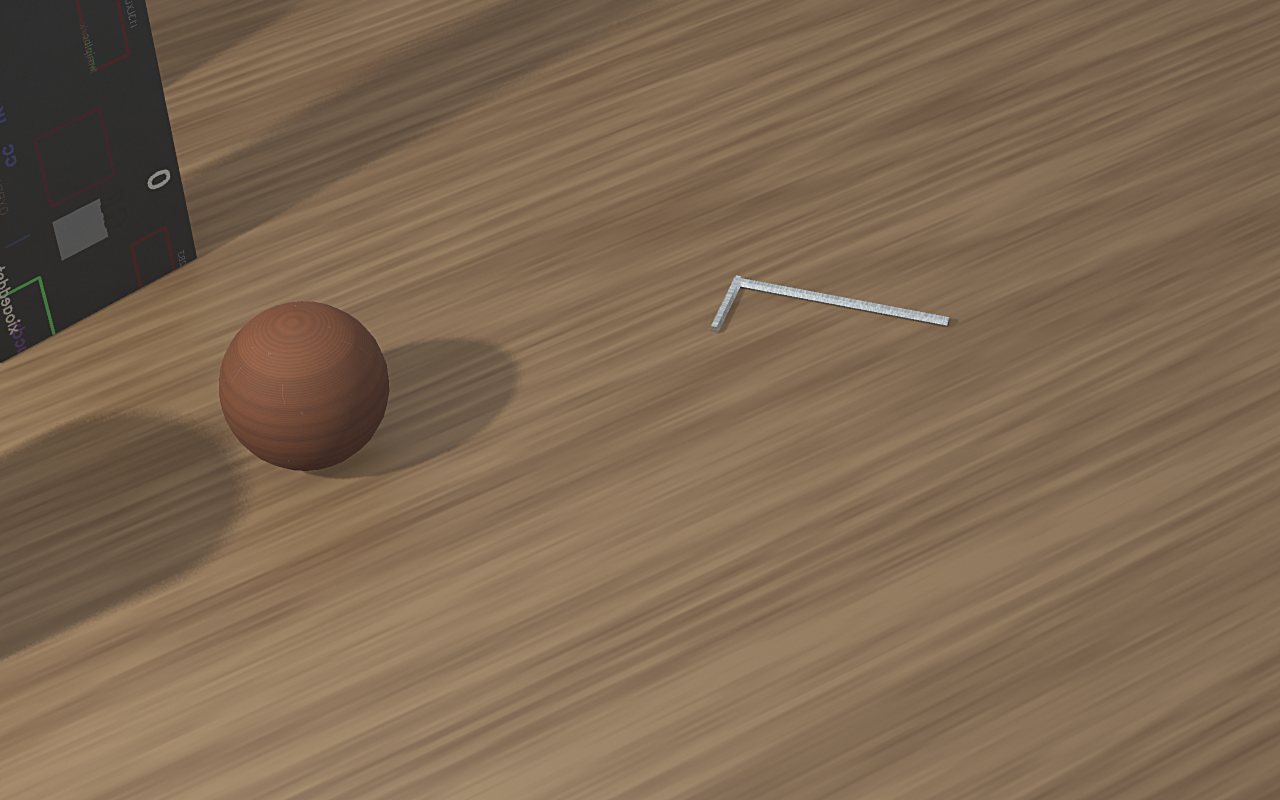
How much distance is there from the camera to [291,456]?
0.834 m

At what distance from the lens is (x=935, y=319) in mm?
901

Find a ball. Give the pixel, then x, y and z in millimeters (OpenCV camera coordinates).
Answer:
[303,386], at (-109, -4, 821)

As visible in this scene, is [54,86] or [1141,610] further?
[54,86]

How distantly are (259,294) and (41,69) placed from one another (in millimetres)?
122

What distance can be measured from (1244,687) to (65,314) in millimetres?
434

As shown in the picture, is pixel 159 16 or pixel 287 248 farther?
pixel 159 16

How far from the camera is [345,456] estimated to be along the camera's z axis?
2.768 feet

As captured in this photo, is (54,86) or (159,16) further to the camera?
(159,16)

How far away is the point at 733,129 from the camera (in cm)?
99.4

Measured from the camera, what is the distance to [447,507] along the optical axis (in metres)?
0.845

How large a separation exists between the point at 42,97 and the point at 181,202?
8.2cm

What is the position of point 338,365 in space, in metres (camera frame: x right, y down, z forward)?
(-0.098, -0.011, 0.826)

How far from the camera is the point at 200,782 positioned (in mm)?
762

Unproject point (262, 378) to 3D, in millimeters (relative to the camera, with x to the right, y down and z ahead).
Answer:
(-123, -7, 823)

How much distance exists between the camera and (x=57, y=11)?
847mm

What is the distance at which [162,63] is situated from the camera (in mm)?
1043

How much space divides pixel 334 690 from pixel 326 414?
0.094 meters
